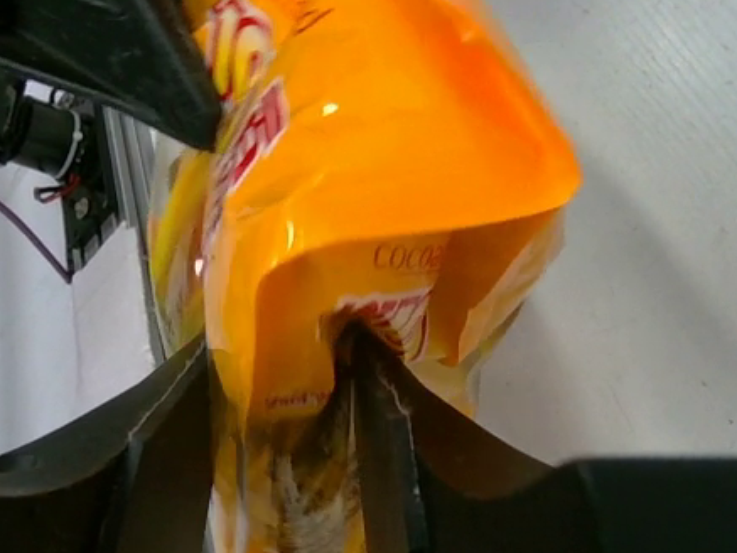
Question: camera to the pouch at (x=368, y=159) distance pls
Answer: 4.6in

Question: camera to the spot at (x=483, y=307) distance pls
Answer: 5.7in

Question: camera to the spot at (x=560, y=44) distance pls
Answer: 11.6in

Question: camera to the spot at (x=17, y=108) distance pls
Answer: 21.2in

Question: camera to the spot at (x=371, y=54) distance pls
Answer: 5.0in

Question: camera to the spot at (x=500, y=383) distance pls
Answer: 10.9in

